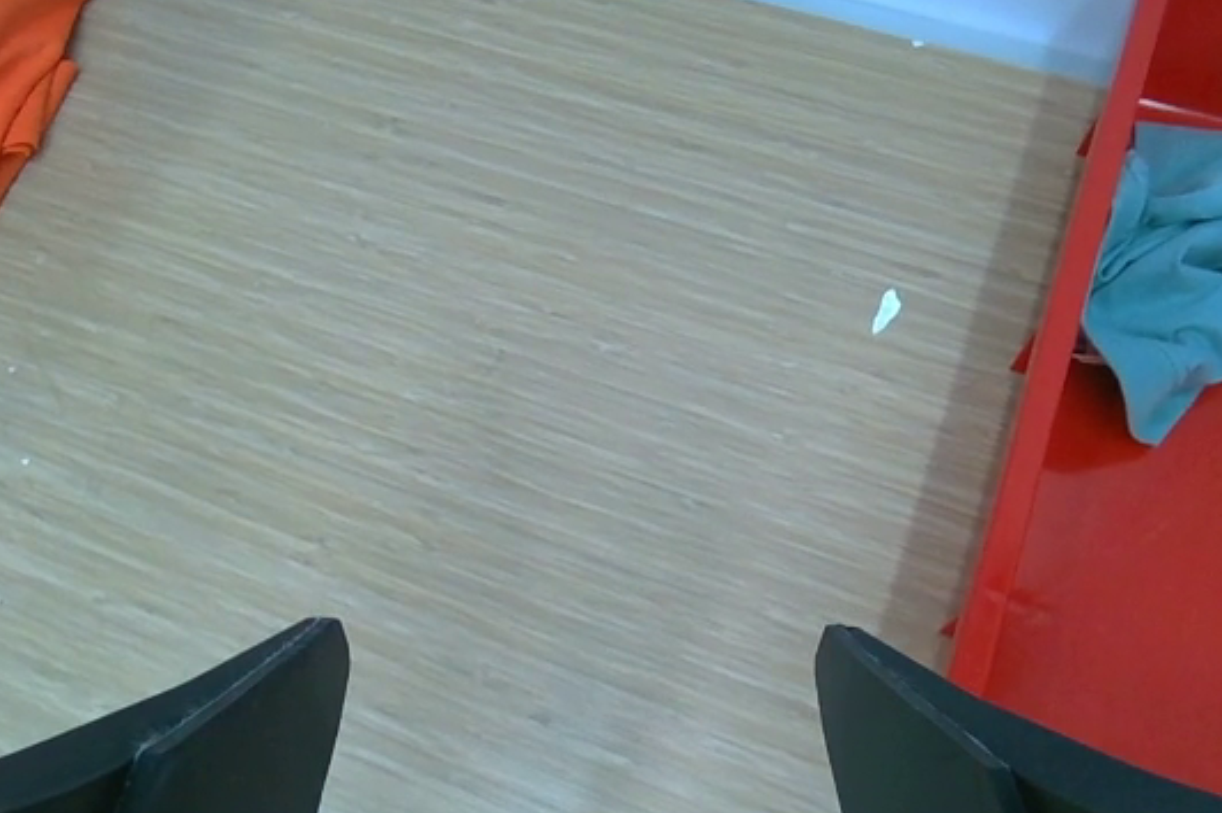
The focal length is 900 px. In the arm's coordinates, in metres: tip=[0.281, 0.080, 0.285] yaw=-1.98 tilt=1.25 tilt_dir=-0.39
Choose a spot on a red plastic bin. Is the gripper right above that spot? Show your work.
Red plastic bin: pixel (1142, 614)
Spot straight below the gripper: (620, 799)
Gap right in the image: about 0.243 m
Gap up in the image: about 0.080 m
Image right, in the arm's axes = (cos(yaw), sin(yaw)) = (cos(-1.98), sin(-1.98)) = (-0.398, -0.917)
Image up, in the arm's axes = (-sin(yaw), cos(yaw)) = (0.917, -0.398)
Move = gap right * image right + gap up * image up = 0.243 * (-0.398, -0.917) + 0.080 * (0.917, -0.398) = (-0.023, -0.255) m
Target = tip + move = (0.281, 0.080) + (-0.023, -0.255) = (0.258, -0.175) m
Length of the move = sqrt((-0.023)^2 + (-0.255)^2) = 0.256 m
Lined up (within 0.02 m)? 0.256 >= 0.02, so no
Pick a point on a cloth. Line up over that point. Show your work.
Cloth: pixel (1209, 281)
Spot straight below the gripper: (620, 799)
Gap right in the image: about 0.268 m
Gap up in the image: about 0.216 m
Image right, in the arm's axes = (cos(yaw), sin(yaw)) = (cos(-1.98), sin(-1.98)) = (-0.398, -0.917)
Image up, in the arm's axes = (-sin(yaw), cos(yaw)) = (0.917, -0.398)
Move = gap right * image right + gap up * image up = 0.268 * (-0.398, -0.917) + 0.216 * (0.917, -0.398) = (0.091, -0.332) m
Target = tip + move = (0.281, 0.080) + (0.091, -0.332) = (0.372, -0.252) m
Length of the move = sqrt(0.091^2 + (-0.332)^2) = 0.344 m
Lined up before the move (within 0.02 m)? 0.344 >= 0.02, so no
